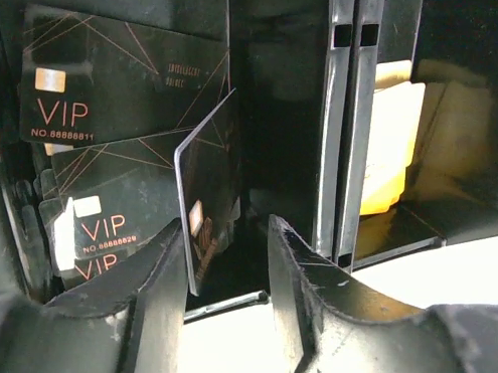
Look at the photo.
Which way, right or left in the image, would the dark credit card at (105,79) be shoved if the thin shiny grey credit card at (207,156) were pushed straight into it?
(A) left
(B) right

A

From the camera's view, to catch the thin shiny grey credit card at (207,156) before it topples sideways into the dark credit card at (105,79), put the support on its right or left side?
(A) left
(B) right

A

